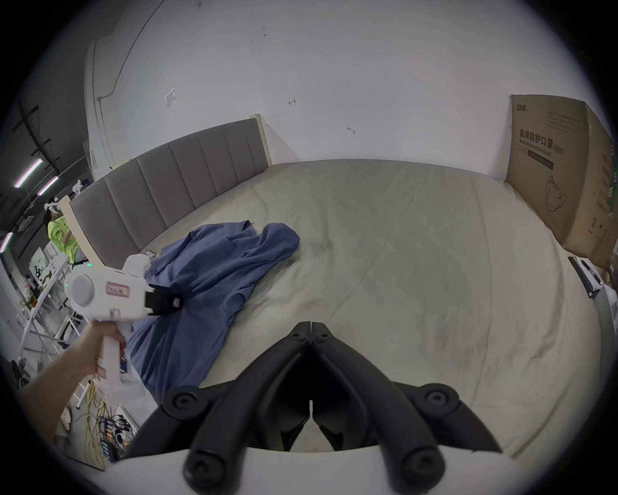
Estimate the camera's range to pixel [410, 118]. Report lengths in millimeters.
678 mm from the camera.
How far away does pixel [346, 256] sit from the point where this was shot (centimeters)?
Its depth is about 32.9 cm.
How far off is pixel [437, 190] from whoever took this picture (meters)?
It's roughly 0.491 m from the lens.
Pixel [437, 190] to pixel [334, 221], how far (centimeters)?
Roughly 39.0 cm in a straight line.
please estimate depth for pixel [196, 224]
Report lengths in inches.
Around 23.2 in.
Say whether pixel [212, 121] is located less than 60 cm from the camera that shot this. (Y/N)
N.
